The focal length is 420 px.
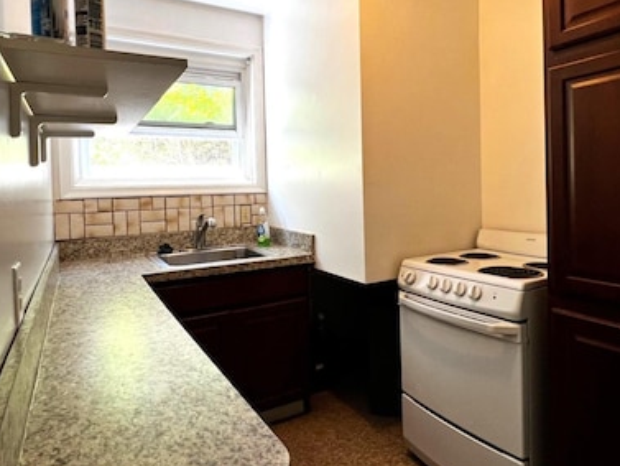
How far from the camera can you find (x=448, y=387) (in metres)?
1.78

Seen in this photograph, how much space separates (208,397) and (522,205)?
1893 mm

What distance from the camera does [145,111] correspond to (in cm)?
126

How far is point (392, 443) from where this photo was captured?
7.02 ft

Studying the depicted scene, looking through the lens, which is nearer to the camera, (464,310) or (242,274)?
(464,310)

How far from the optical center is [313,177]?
7.81ft

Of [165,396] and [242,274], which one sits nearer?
[165,396]

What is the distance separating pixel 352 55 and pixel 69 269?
5.86 ft

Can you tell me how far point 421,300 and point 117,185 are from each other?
186 cm

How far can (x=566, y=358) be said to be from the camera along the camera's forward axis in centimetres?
139

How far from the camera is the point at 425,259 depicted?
6.84 ft

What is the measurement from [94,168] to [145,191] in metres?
0.32

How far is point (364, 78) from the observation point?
6.31 ft

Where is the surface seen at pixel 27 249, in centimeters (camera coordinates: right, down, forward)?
(-76, 4, 114)

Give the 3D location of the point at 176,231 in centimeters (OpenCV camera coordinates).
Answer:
(-83, -3, 263)

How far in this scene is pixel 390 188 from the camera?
2046mm

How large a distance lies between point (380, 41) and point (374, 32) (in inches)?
2.2

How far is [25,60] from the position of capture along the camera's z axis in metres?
0.74

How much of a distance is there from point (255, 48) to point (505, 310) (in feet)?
7.46

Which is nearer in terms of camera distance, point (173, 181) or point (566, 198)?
point (566, 198)

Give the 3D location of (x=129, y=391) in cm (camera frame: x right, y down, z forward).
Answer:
(-36, 31, 86)

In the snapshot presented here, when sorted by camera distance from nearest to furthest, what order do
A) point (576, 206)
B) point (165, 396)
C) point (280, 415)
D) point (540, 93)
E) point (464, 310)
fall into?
point (165, 396) < point (576, 206) < point (464, 310) < point (540, 93) < point (280, 415)

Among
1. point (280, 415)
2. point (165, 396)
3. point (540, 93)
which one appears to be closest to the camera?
point (165, 396)
